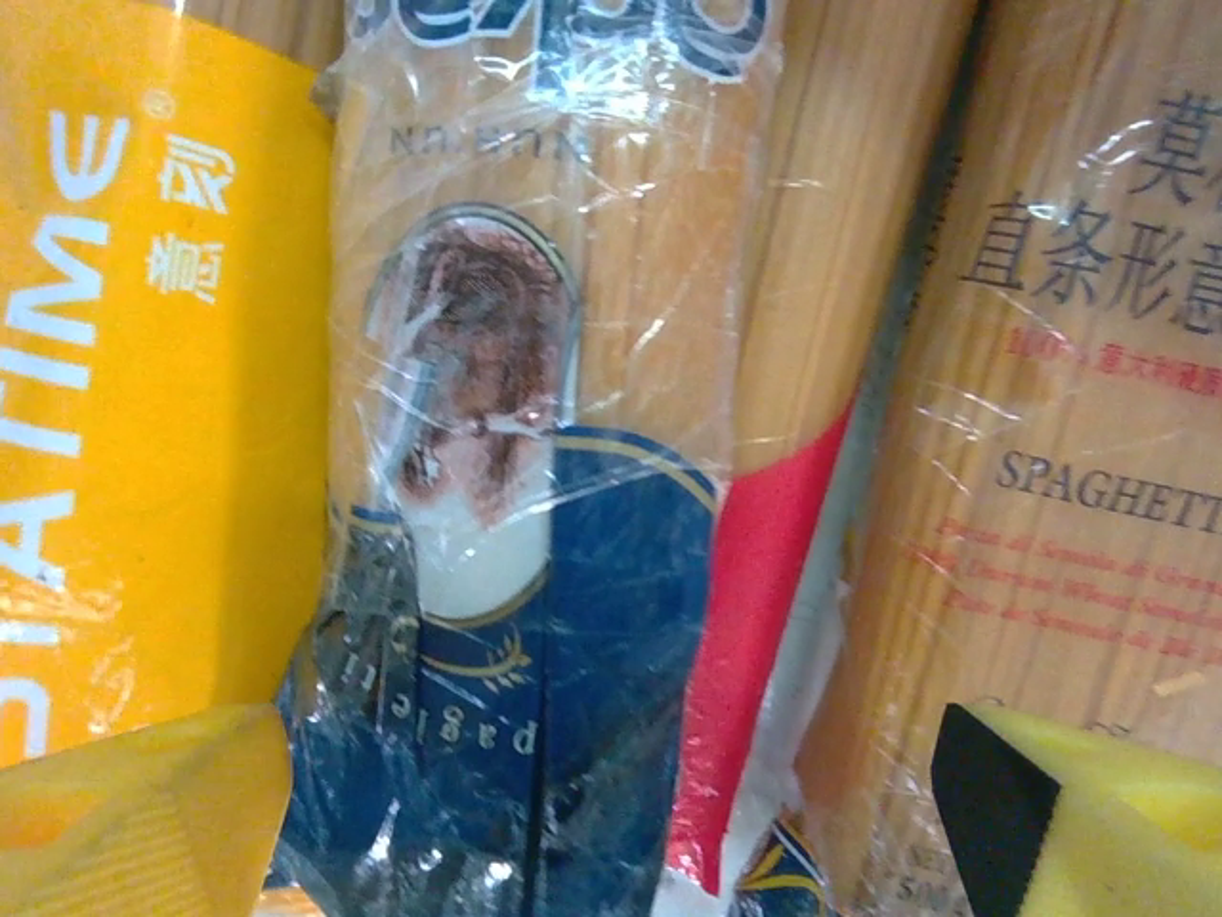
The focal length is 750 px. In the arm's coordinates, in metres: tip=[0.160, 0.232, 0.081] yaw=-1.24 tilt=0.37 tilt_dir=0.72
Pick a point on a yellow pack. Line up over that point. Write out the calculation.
Yellow pack: at (167, 144)
Where the gripper would land: (625, 702)
Error right in the picture ≈ -0.064 m
Error up in the picture ≈ 0.078 m
Picture right, in the arm's axes = (cos(yaw), sin(yaw)) = (cos(-1.24), sin(-1.24)) = (0.325, -0.946)
Picture up, in the arm's axes = (-sin(yaw), cos(yaw)) = (0.946, 0.325)
Move = error right × picture right + error up × picture up = -0.064 × (0.325, -0.946) + 0.078 × (0.946, 0.325) = (0.053, 0.086) m
Target = tip + move = (0.160, 0.232) + (0.053, 0.086) = (0.213, 0.318) m
Distance to move = √(0.053² + 0.086²) = 0.101 m
Lined up before the move (within 0.02 m)? 0.101 ≥ 0.02, so no
